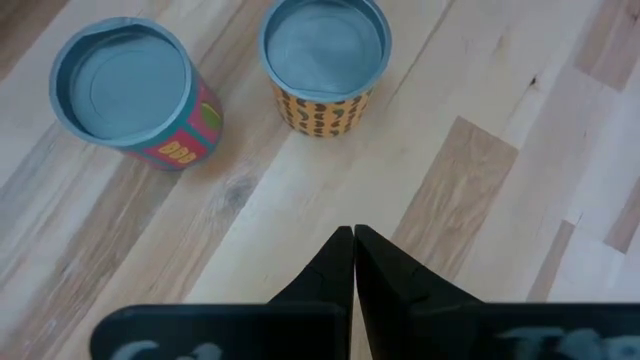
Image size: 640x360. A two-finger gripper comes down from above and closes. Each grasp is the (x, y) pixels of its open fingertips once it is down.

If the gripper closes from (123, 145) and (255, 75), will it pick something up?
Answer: No

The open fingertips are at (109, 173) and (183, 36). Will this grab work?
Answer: Yes

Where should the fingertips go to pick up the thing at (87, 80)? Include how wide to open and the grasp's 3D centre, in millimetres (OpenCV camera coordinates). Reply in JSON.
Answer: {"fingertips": [[99, 166], [209, 54]], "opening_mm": 87, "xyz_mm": [-95, -43, 183]}

